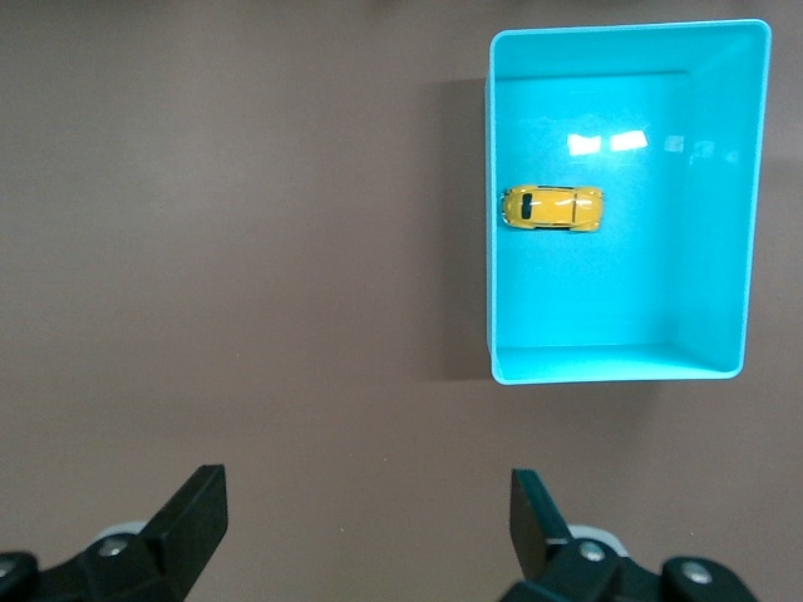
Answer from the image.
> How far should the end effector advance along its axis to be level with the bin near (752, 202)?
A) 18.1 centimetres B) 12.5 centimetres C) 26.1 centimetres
C)
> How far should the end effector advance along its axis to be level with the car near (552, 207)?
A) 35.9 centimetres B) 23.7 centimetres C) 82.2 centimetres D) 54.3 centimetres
A)
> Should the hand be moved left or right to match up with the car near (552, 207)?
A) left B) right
B)
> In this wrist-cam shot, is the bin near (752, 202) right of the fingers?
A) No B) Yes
B)
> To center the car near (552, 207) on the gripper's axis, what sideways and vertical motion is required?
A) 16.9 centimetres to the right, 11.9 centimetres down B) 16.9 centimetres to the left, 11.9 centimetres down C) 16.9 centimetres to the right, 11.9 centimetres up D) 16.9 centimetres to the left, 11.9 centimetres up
C)
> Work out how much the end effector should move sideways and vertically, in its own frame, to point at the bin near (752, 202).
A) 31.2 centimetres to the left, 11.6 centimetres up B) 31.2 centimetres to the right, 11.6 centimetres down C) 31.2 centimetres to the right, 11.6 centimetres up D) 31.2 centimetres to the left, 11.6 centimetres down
C)
